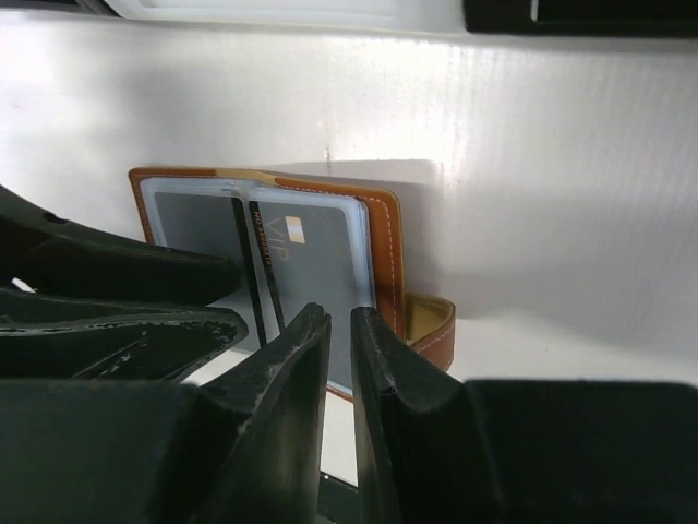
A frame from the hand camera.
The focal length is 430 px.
> For the gripper to distance itself from the brown card holder seen at x=422, y=321, does it need to move left or right?
[A] right
[B] left
B
> Toward the grey credit card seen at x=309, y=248: must the brown card holder seen at x=422, y=321 shift left or right in the frame?
[A] right
[B] left
B
